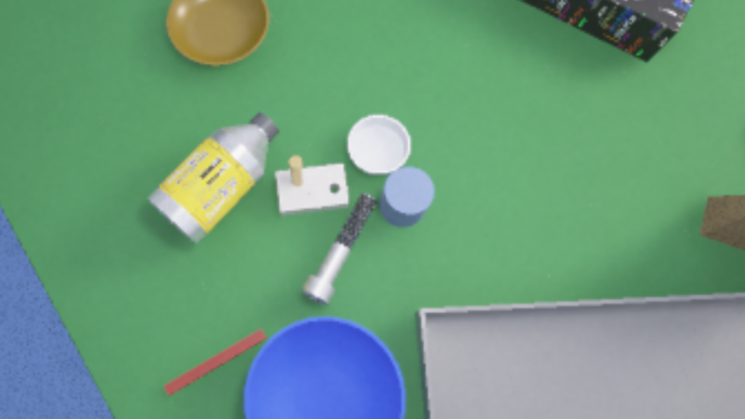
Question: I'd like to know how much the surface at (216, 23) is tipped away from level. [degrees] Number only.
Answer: 0

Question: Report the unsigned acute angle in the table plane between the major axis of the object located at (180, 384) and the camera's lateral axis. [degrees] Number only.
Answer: 32

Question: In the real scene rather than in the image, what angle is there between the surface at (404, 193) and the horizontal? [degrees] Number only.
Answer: 0

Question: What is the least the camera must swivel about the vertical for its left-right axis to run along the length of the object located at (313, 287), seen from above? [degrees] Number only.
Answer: 63

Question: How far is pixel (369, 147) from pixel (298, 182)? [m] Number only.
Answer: 0.09

